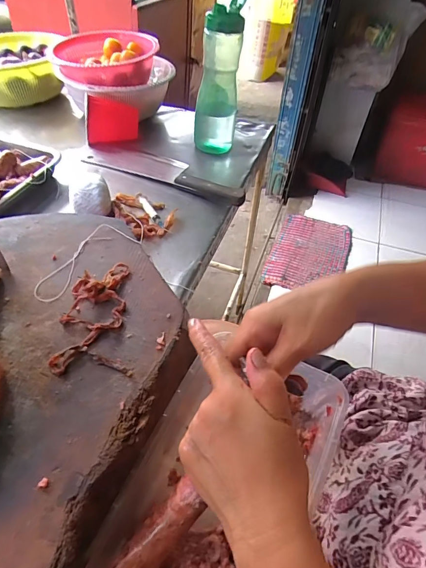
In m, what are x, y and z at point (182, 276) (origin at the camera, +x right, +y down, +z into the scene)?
(-0.046, -0.011, 0.552)

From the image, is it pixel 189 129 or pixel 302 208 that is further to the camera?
pixel 302 208

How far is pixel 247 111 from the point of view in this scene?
93.11 inches

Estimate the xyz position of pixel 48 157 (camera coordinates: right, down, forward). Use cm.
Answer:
(-30.6, -23.5, 67.3)

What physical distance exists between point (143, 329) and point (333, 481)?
233 millimetres

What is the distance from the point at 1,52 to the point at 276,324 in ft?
3.479

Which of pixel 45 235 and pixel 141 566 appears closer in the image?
pixel 141 566

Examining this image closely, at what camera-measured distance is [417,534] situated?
22.6cm

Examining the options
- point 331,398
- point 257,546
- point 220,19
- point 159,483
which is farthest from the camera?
point 220,19

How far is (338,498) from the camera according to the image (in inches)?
12.88

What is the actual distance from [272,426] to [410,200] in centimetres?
200.5

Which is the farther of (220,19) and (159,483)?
(220,19)

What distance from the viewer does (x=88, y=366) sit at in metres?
0.335

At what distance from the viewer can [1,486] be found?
0.263 metres

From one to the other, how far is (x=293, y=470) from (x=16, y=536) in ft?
0.630

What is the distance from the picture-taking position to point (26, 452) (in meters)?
0.282

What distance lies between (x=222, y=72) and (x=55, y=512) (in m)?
0.728

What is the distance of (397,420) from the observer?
0.369 m

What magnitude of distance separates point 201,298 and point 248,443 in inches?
47.95

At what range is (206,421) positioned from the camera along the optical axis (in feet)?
0.849

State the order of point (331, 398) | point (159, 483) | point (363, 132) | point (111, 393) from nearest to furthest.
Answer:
1. point (111, 393)
2. point (159, 483)
3. point (331, 398)
4. point (363, 132)

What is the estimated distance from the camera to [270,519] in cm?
22.8

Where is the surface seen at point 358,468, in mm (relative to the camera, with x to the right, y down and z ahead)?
(134, 171, 336)
